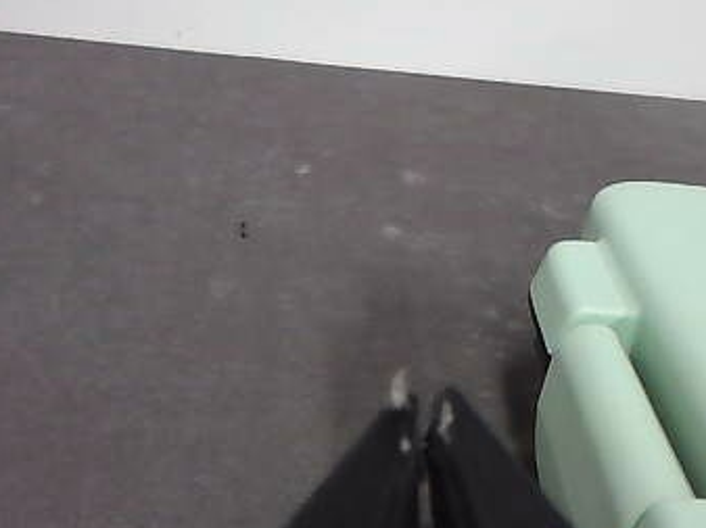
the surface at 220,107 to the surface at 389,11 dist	16 centimeters.
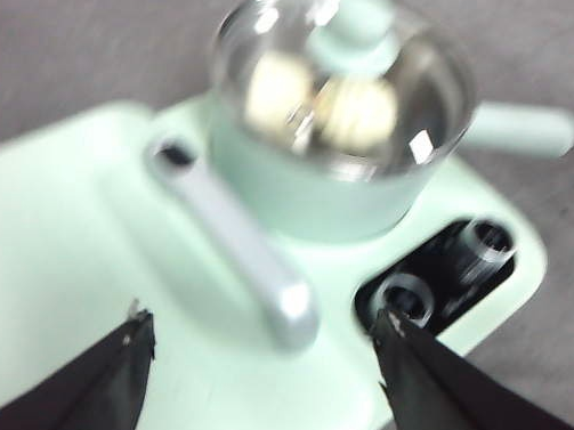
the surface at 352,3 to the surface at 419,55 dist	9 centimeters.
